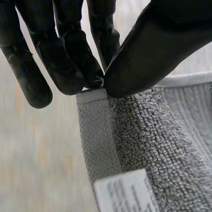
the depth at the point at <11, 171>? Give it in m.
0.418 metres.
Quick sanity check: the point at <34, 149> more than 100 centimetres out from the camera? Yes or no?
No.
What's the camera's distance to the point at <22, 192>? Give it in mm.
408 millimetres.
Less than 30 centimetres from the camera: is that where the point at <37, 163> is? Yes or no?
No.
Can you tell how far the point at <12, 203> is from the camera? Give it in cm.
39.7 centimetres.
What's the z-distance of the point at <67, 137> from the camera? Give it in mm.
461 millimetres.
